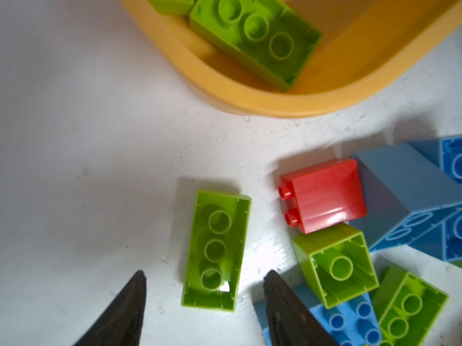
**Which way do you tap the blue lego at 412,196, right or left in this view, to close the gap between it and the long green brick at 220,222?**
left

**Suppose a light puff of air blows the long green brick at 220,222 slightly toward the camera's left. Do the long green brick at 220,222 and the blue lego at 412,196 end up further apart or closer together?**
further apart

